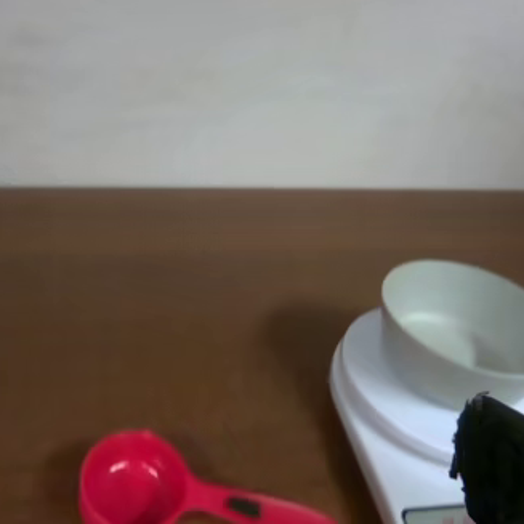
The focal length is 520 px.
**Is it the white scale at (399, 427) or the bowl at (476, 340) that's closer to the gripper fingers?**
The white scale.

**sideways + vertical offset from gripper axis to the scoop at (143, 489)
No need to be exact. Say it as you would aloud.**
Two inches left; seven inches down.

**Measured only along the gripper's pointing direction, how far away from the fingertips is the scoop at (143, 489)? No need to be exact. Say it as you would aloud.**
Five inches.

